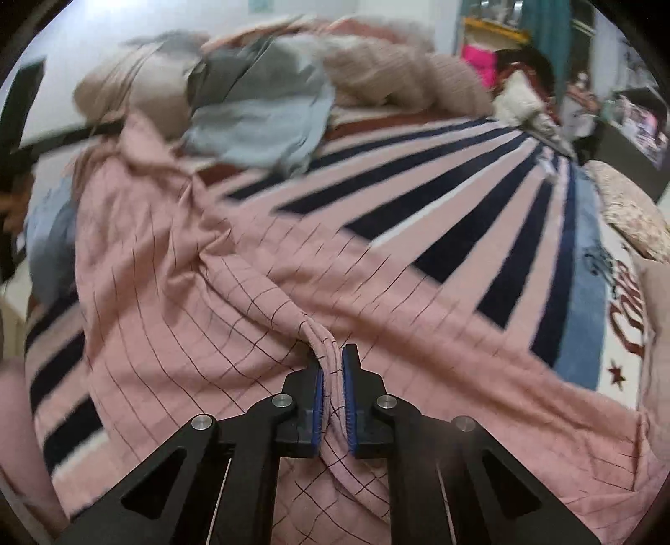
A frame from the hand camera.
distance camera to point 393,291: 17.9 cm.
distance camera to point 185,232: 17.3 cm.
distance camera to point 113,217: 15.8 cm.
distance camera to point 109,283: 13.2 cm.
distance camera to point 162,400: 11.7 cm.
